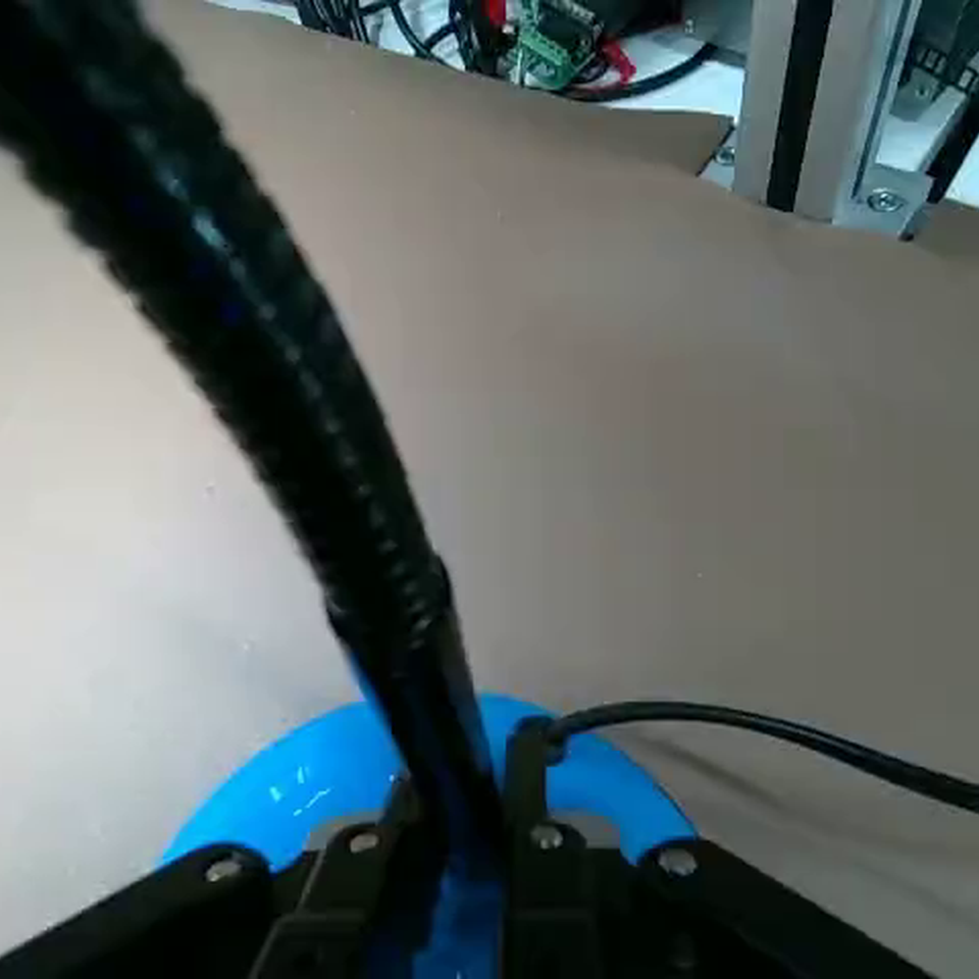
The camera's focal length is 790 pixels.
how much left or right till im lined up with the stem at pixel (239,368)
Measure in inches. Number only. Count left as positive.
0.4
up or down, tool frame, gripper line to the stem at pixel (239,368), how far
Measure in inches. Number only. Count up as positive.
2.9
